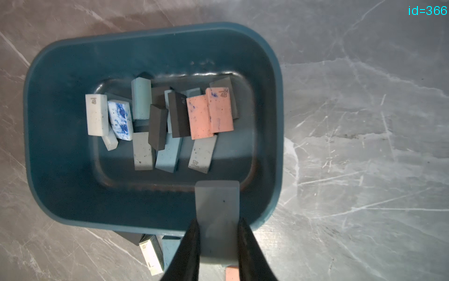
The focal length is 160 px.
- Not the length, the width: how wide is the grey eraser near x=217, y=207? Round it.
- 0.02m
